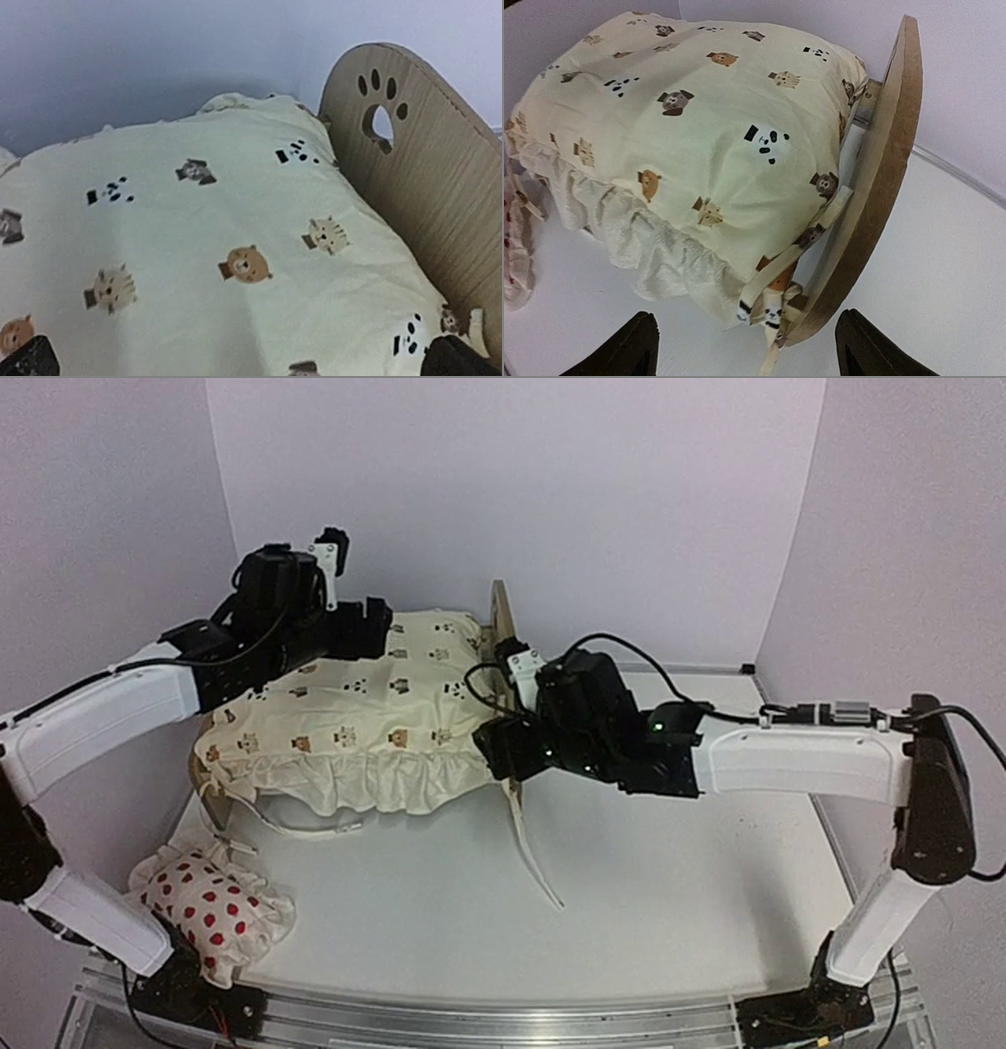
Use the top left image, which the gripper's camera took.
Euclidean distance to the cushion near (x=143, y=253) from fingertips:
0.176 meters
